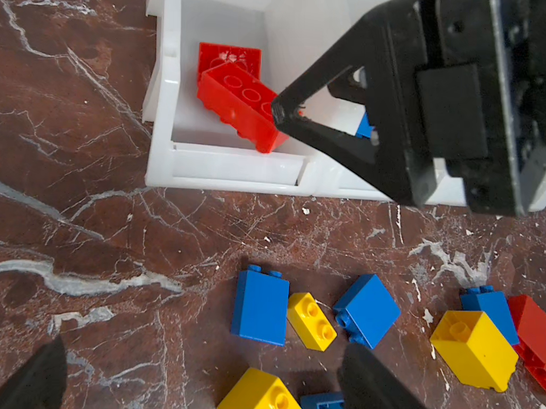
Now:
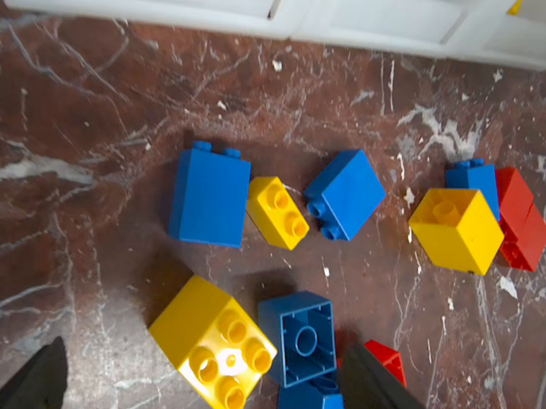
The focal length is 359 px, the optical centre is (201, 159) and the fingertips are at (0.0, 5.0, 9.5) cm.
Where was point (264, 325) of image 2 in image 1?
[305, 408]
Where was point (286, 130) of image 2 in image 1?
[315, 257]
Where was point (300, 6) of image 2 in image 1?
[316, 177]
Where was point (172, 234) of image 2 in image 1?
[234, 332]
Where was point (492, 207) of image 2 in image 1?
[502, 329]
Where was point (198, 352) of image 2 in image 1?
out of view
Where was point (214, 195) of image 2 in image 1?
[263, 304]
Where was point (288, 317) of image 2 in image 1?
[324, 407]
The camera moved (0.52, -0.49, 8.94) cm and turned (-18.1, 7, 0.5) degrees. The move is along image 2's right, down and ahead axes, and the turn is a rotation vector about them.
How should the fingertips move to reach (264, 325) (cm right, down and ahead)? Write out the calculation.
In image 1: (305, 408)
Lens distortion: small, but non-square pixels can throw off triangulation
Estimated depth ≈ 17.6 cm
Right of the camera ≈ 3.1 cm
Down from the camera ≈ 7.6 cm
From the fingertips = (right, down, depth) − fingertips = (3.1, 7.6, 17.6) − (0.0, 5.0, 9.5) = (3.1, 2.6, 8.1) cm
Between the fingers? no
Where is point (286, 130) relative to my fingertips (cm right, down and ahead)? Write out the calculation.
In image 1: (315, 257)
Lens distortion: small, but non-square pixels can throw off triangulation
Estimated depth ≈ 20.0 cm
Right of the camera = (x − centre x) × depth / focal length = (286 − 201) × 20.0 / 359 = 4.7 cm
Down from the camera = (y − centre y) × depth / focal length = (130 − 159) × 20.0 / 359 = -1.6 cm
From the fingertips = (right, down, depth) − fingertips = (4.7, -1.6, 20.0) − (0.0, 5.0, 9.5) = (4.7, -6.6, 10.5) cm
Between the fingers? no
